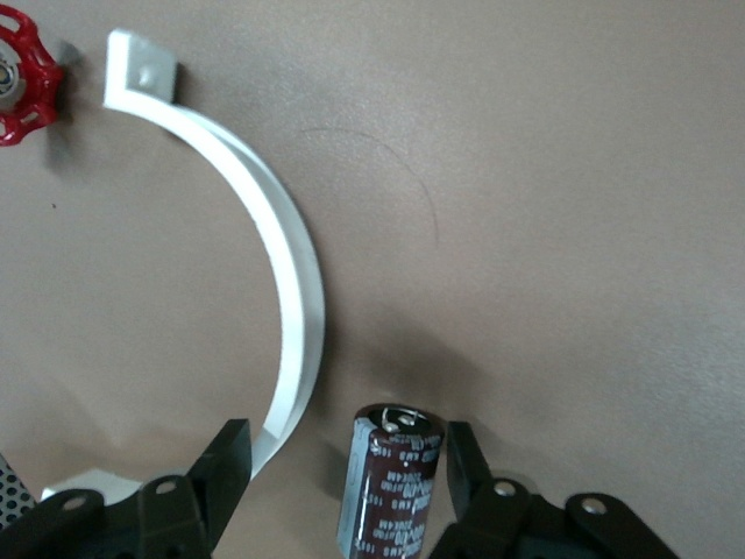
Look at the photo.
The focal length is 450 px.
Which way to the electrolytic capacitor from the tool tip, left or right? Right.
